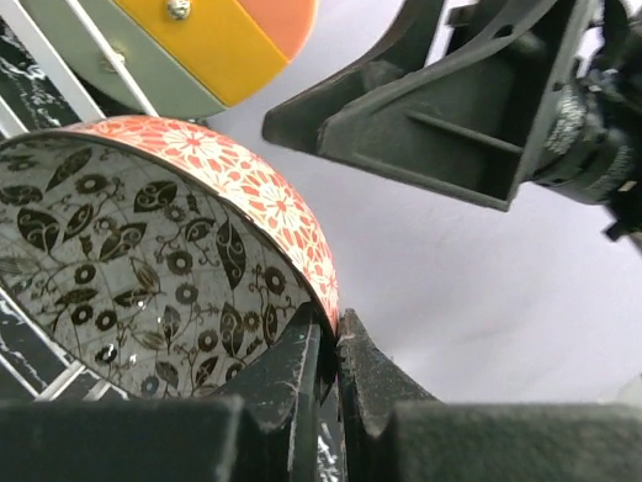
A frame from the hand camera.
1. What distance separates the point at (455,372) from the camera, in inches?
around 32.5 in
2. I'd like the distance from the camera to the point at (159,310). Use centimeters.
around 18.7 cm
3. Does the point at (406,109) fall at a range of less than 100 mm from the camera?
nope
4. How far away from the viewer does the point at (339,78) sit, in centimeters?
around 22.3 cm
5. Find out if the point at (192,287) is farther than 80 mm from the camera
yep
